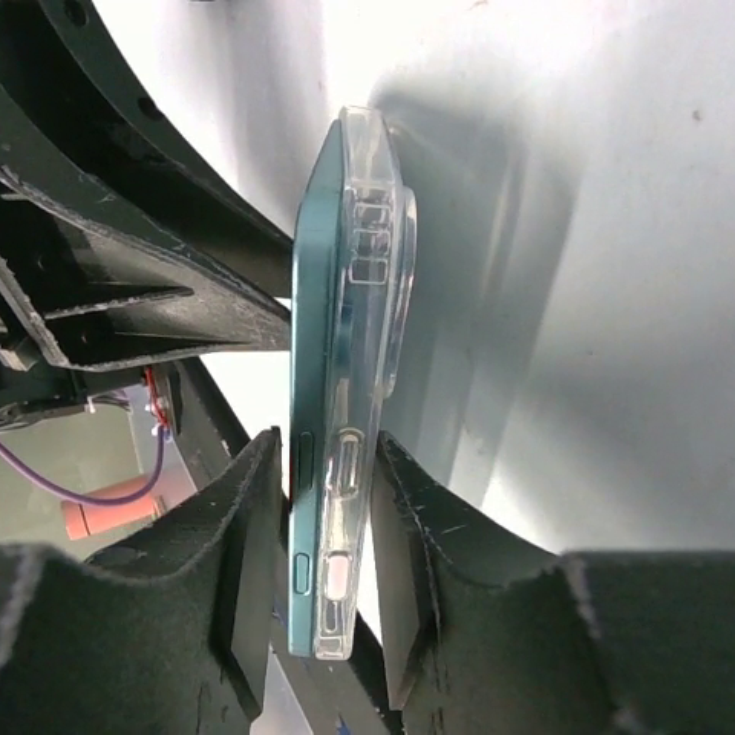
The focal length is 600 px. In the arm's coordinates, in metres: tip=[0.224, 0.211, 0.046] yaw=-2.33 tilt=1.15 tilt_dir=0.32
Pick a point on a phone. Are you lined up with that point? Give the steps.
Phone: pixel (356, 222)
Going straight down, the gripper lands at: (441, 406)
Error right in the image ≈ 0.026 m, after correcting for the viewing angle (in raw pixels, the point is left of the landing spot)
Error up in the image ≈ 0.059 m
Image right, in the arm's axes = (cos(yaw), sin(yaw)) = (cos(-2.33), sin(-2.33)) = (-0.688, -0.725)
Image up, in the arm's axes = (-sin(yaw), cos(yaw)) = (0.725, -0.688)
Move = error right × image right + error up × image up = 0.026 × (-0.688, -0.725) + 0.059 × (0.725, -0.688) = (0.025, -0.059) m
Target = tip + move = (0.224, 0.211) + (0.025, -0.059) = (0.249, 0.152) m
Length of the move = √(0.025² + (-0.059)²) = 0.064 m
Lined up (within 0.02 m)? 0.064 ≥ 0.02, so no
